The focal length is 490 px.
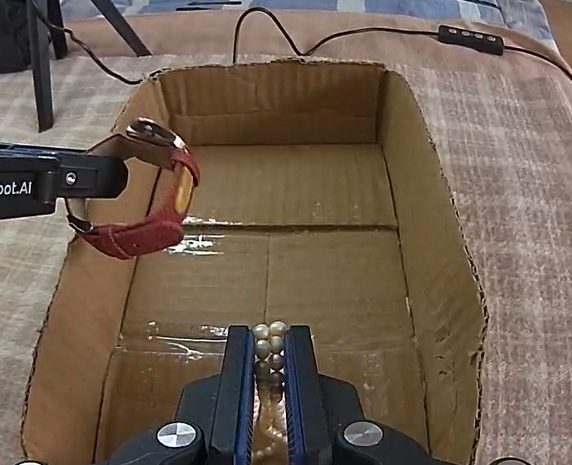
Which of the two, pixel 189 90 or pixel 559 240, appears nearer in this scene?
pixel 559 240

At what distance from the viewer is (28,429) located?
15.3cm

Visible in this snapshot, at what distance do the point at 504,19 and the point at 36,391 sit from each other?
1.994ft

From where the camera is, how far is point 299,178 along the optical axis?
0.312m

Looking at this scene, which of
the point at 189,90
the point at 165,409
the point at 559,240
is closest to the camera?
the point at 165,409

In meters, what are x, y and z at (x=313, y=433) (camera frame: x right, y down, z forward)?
(0.005, 0.035, 0.081)

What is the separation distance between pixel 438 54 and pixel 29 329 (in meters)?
0.408

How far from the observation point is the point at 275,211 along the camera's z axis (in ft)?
0.966

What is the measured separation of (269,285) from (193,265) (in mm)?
46

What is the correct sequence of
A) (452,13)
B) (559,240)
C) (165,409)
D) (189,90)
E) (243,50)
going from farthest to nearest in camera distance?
(452,13)
(243,50)
(189,90)
(559,240)
(165,409)

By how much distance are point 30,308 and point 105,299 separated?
2.72 inches

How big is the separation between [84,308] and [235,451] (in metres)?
0.160

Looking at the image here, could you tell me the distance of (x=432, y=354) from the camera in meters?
0.216

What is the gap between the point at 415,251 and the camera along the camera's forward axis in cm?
25.2

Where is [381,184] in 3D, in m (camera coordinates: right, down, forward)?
(0.061, -0.031, 0.305)

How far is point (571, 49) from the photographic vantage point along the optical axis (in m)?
1.090

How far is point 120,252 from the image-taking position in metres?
0.187

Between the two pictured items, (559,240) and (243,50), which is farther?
(243,50)

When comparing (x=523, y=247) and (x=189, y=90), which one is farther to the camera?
(x=189, y=90)

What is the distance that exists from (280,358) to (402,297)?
0.494 feet

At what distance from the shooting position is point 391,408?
21.0 centimetres

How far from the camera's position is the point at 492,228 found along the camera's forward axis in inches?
11.10

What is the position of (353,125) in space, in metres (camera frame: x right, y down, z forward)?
(0.047, -0.073, 0.326)
